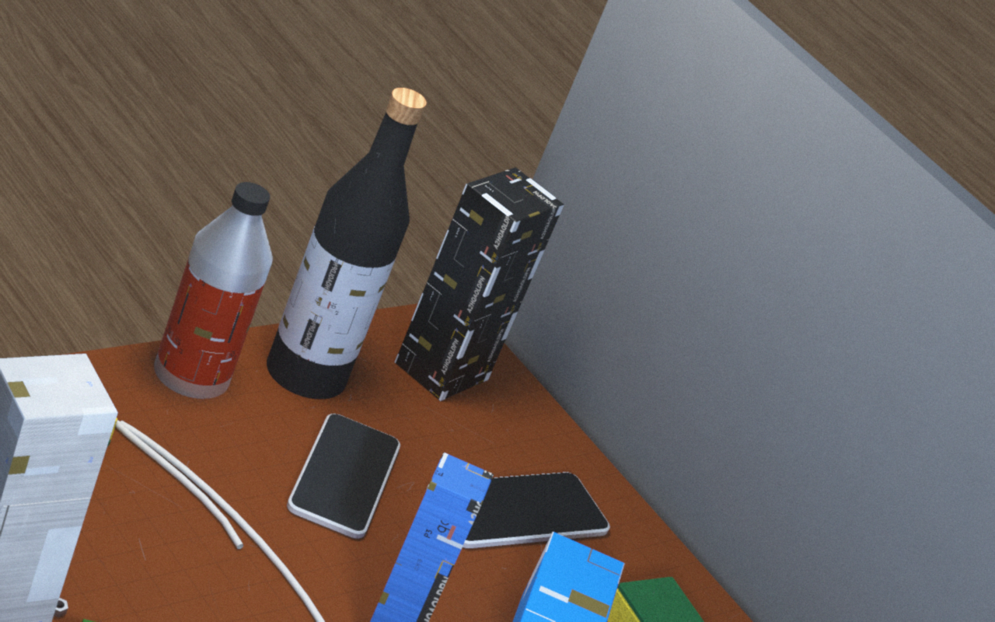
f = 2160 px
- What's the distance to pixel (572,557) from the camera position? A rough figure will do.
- about 1.8 metres
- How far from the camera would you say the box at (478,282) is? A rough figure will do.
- about 1.9 metres
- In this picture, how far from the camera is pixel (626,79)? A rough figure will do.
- about 2.0 metres
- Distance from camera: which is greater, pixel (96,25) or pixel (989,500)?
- pixel (96,25)
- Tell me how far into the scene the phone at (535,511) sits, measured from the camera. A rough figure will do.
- about 1.9 metres
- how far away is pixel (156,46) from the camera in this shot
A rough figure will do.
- about 3.6 metres
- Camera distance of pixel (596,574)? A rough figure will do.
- about 1.8 metres
